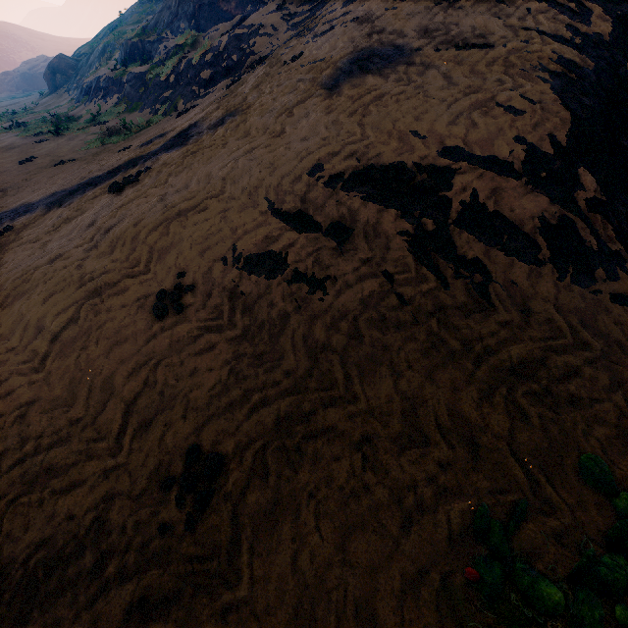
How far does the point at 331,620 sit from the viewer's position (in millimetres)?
1714

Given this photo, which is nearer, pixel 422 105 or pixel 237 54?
pixel 422 105

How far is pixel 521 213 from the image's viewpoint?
323cm

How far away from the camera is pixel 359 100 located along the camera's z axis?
465 cm

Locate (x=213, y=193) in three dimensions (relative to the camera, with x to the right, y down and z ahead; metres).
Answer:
(-1.37, -1.63, 4.27)

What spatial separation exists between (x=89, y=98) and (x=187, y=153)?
73.1 feet

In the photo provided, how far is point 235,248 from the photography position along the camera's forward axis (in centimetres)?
367

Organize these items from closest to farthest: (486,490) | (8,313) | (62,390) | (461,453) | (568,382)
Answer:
(486,490), (461,453), (568,382), (62,390), (8,313)

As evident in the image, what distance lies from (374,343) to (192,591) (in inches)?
84.8

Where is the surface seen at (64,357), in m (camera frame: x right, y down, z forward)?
(-2.57, 0.45, 3.24)

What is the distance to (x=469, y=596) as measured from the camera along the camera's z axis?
172 centimetres

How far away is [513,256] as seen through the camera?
3.10 metres

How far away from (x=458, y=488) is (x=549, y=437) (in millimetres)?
777

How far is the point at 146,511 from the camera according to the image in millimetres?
2248

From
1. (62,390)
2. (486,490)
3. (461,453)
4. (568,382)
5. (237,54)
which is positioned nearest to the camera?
(486,490)

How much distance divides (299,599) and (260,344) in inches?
73.5

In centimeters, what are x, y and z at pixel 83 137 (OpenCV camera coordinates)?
(-1012, -775, 1381)

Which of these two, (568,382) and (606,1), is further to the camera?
(606,1)

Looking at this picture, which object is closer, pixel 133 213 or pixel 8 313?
pixel 8 313

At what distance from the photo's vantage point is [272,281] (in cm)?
340

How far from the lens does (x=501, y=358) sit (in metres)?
2.63

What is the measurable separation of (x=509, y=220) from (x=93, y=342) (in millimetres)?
4485

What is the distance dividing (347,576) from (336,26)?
9.39 m
